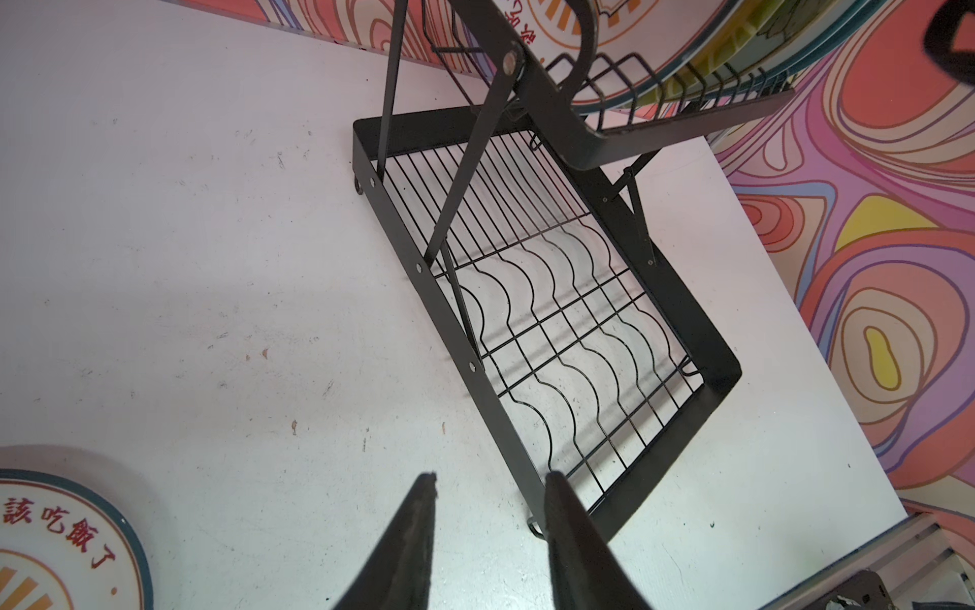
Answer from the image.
Query: Quick check: fingertips to the orange-sunburst white plate at pixel column 93, row 562, along the approach axis, how far? No need to be exact. Tell me briefly.
Result: Roughly 6 cm.
Query: wrist view, how much up or down to line the jaws with the orange-sunburst white plate at pixel column 93, row 562? No need to be exact. Tell me briefly.
Result: 13 cm down relative to the gripper axis.
Query: Give me the range from the camera to the dish rack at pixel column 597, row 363. No need to be exact. Tell me briefly.
Result: 39 cm from the camera.
